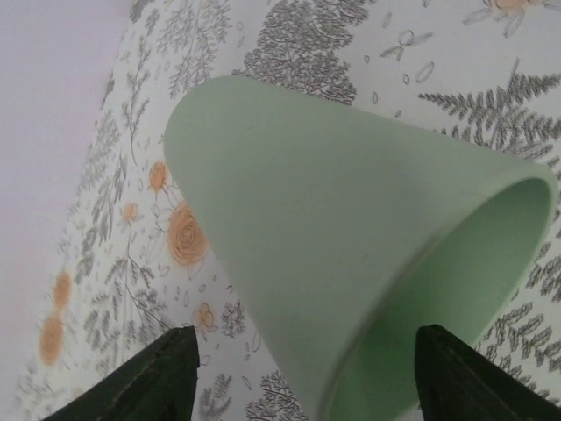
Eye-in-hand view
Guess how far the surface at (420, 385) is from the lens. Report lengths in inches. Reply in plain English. The surface at (420, 385) sits 3.6 in from the camera.
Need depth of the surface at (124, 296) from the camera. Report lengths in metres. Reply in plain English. From the lens, the surface at (124, 296) is about 0.264 m away.
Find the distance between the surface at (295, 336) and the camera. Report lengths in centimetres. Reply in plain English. In this image, the depth of the surface at (295, 336) is roughly 8.5 cm.
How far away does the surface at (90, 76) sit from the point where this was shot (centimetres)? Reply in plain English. The surface at (90, 76) appears at a camera distance of 32.4 cm.
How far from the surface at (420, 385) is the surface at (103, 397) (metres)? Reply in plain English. The estimated distance from the surface at (420, 385) to the surface at (103, 397) is 0.070 m.
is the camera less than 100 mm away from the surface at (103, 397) Yes.
